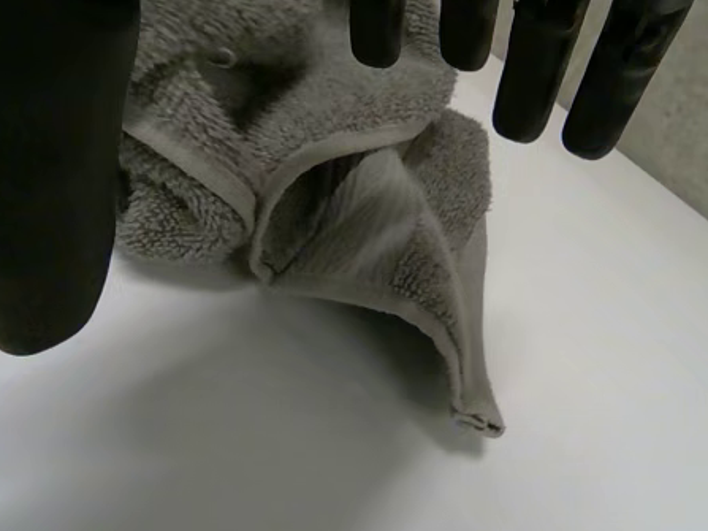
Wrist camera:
Tell me how far into the scene the spot at pixel (151, 284) sits, measured from the camera. -> ~0.193 metres
Tell me how far into the scene the spot at pixel (561, 435) sits, measured from the camera. -> ~0.239 metres
Tell me how far into the scene the spot at pixel (230, 509) sits, measured from the camera. -> ~0.155 metres
Tell me how far into the scene the spot at pixel (447, 389) sits, measured from the camera. -> ~0.220 metres
Tell me how far into the scene the spot at pixel (393, 240) sits, measured from the camera. -> ~0.204 metres
Tell me how far into the scene the spot at pixel (284, 409) sits, measured from the camera. -> ~0.183 metres
what is distance between the spot at pixel (561, 435) and the spot at pixel (702, 336) -> ~0.201 metres
